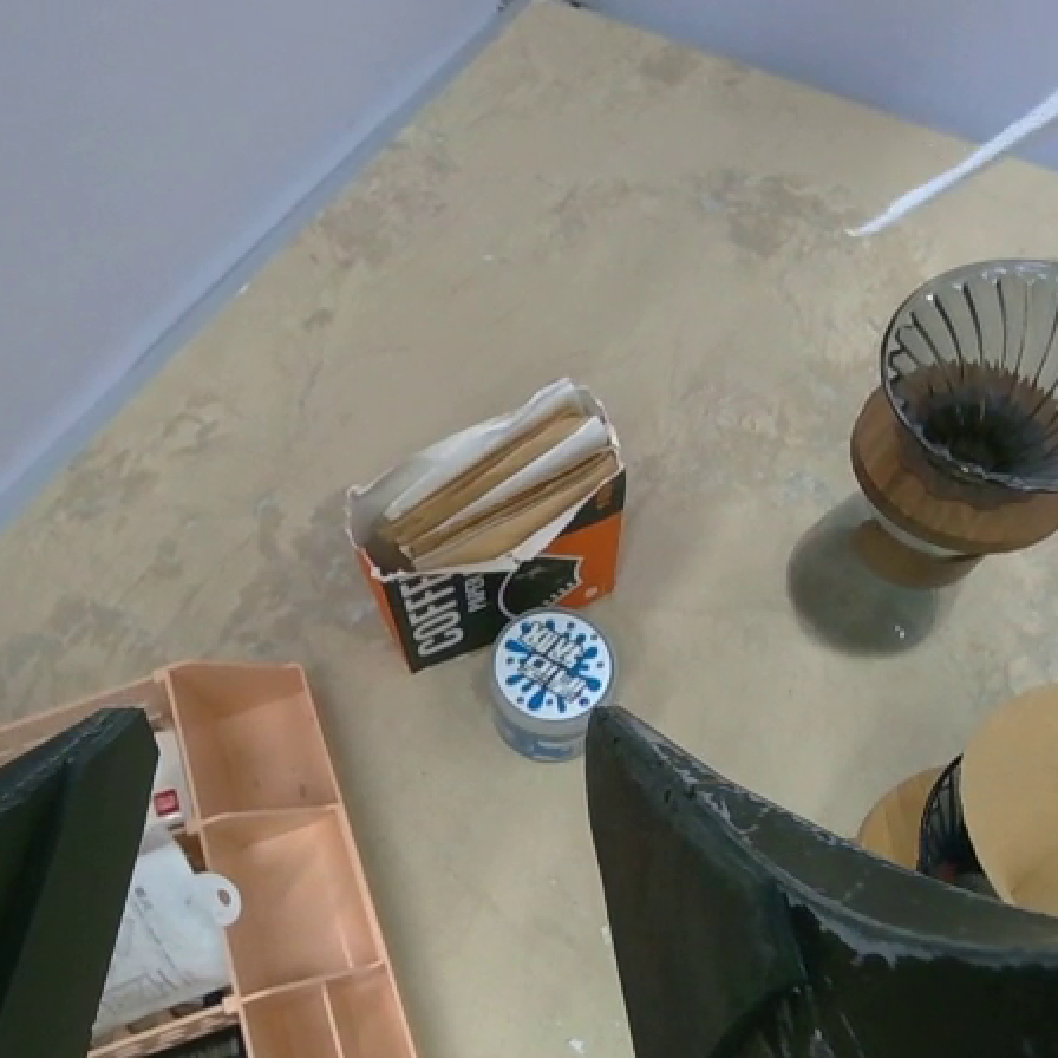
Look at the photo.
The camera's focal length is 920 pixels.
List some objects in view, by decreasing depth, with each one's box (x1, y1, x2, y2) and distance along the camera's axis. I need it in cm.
- orange and black box: [347, 418, 626, 671], 49.3 cm
- small round tin: [489, 607, 616, 763], 46.7 cm

